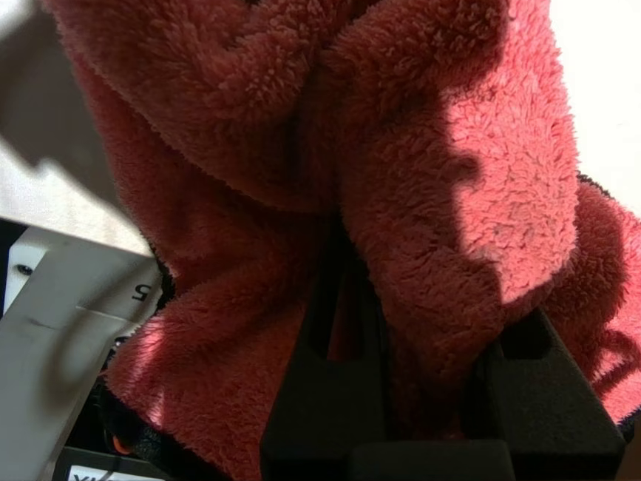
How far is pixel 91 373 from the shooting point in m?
0.243

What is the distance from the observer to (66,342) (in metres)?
0.249

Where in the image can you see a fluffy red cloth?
(411, 149)

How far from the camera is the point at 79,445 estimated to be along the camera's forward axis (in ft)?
0.722

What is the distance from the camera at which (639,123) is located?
12.1 centimetres

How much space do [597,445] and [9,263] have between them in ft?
1.036

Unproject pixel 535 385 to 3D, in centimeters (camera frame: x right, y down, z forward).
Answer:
(3.5, 2.4, 7.5)

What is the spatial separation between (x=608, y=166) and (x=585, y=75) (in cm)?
3.0

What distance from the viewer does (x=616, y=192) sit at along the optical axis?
134mm

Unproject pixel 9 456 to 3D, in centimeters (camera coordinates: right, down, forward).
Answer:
(-12.4, 8.7, 20.7)

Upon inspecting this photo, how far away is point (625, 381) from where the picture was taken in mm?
106

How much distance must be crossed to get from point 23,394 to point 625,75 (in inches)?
10.30

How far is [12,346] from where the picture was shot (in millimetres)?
240

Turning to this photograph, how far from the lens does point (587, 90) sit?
4.59 inches
